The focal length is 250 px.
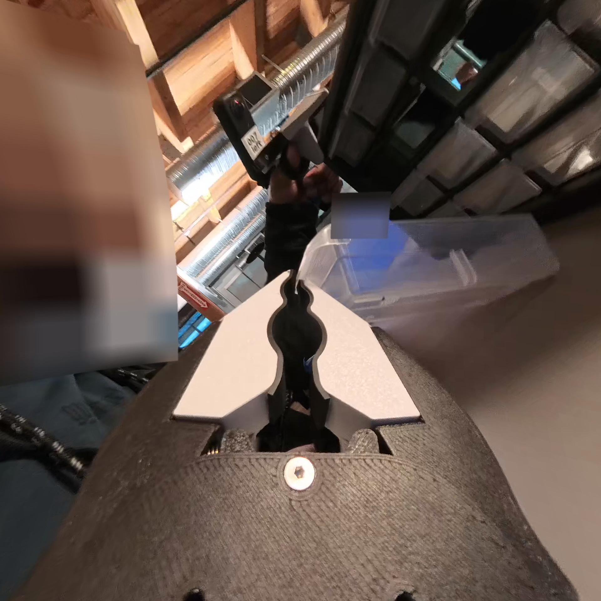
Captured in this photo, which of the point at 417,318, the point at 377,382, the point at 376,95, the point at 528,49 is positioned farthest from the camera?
the point at 417,318

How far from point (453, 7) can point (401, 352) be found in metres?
0.209

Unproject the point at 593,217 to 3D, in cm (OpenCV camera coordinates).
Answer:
(18.8, -5.3, 16.1)

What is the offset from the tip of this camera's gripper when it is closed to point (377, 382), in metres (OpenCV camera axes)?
(0.024, 0.039, -0.079)

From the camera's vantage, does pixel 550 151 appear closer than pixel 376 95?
Yes

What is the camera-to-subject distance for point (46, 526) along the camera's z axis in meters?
0.110

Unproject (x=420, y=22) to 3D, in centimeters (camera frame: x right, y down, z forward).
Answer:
(7.7, -18.0, 16.3)

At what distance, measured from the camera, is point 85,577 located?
0.125 feet

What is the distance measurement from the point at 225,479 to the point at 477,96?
255 mm

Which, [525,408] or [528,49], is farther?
[528,49]

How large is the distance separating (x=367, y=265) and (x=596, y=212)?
163 millimetres

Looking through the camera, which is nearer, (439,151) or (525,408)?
(525,408)

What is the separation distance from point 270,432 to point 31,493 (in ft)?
0.764

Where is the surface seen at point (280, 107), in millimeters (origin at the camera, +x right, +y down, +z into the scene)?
(-233, -2259, 2951)

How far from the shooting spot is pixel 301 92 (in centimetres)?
305.6

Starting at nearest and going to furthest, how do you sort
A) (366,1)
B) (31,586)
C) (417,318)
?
(31,586) < (366,1) < (417,318)

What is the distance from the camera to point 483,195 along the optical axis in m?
0.223

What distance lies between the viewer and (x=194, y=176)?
2657mm

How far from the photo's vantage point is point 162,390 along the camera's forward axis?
0.070 meters

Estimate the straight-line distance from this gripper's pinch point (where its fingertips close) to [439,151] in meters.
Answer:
0.182

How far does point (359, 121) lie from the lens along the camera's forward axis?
246 mm

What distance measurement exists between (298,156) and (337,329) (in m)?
0.287

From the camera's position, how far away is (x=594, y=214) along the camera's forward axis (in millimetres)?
162

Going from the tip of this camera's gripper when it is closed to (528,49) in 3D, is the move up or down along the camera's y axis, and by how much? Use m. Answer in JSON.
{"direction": "up", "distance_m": 0.127}

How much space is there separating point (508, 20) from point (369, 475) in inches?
9.19

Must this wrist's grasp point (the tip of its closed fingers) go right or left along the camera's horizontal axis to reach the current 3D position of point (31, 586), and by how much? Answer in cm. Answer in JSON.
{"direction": "left", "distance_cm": 4.1}

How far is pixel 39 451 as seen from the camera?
123 mm
